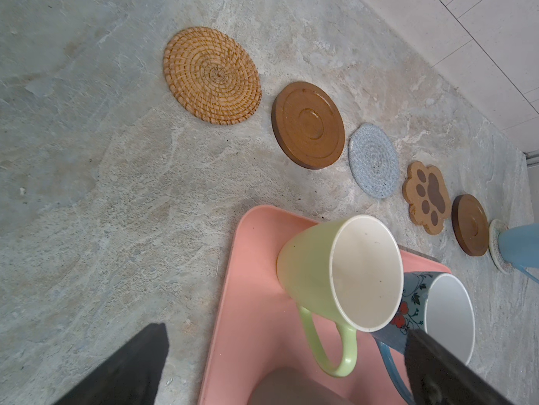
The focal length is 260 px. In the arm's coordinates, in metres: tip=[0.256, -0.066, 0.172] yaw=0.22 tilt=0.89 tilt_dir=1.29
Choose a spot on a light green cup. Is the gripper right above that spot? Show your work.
Light green cup: at (305, 258)
Going straight down, the gripper lands at: (189, 297)
Offset right in the picture ~ 0.078 m
Offset up in the picture ~ 0.030 m
Picture right, in the arm's axes = (cos(yaw), sin(yaw)) = (cos(0.22), sin(0.22)) = (0.976, 0.218)
Picture up, in the arm's axes = (-sin(yaw), cos(yaw)) = (-0.218, 0.976)
Move = offset right * picture right + offset up * picture up = 0.078 * (0.976, 0.218) + 0.030 * (-0.218, 0.976) = (0.070, 0.046) m
Goal = tip + move = (0.256, -0.066) + (0.070, 0.046) = (0.326, -0.020) m
Length of the move = sqrt(0.070**2 + 0.046**2) = 0.084 m
Lined up (within 0.02 m)? 0.084 >= 0.02, so no
